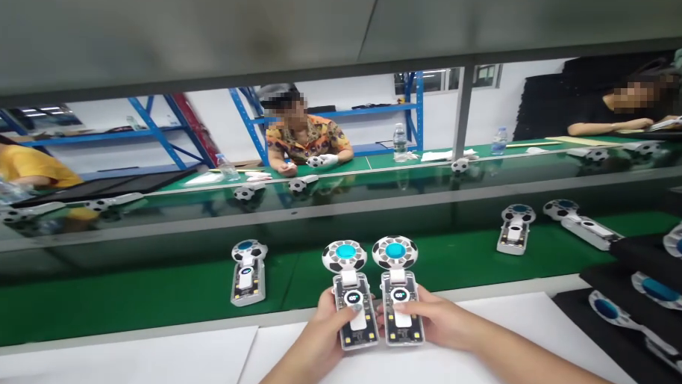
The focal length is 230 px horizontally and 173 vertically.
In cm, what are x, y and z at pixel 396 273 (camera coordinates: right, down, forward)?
(7.6, 14.8, 29.9)

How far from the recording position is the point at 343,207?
0.792 metres

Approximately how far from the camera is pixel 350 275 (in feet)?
1.011

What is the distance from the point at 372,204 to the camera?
806 mm

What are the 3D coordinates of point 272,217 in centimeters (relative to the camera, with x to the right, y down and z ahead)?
(-19.8, 10.1, 72.1)

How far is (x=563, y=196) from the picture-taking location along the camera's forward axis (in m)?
0.822

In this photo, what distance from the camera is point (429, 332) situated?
0.837 ft

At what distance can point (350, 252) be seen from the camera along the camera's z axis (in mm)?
320

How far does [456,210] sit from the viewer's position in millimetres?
1074

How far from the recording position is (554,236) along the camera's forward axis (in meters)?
0.458

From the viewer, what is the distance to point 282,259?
506mm
